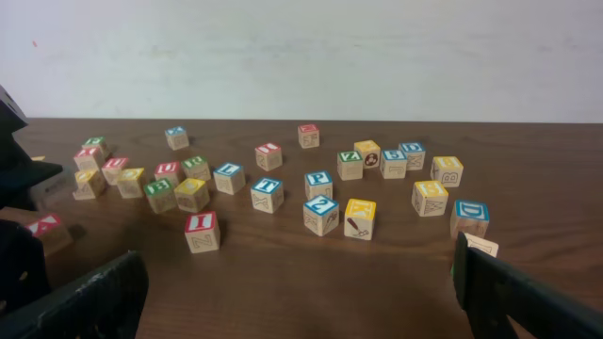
What is the Euclidean distance from the gripper fingertips to the cube @ (321,208), in centimetres?
24.2 centimetres
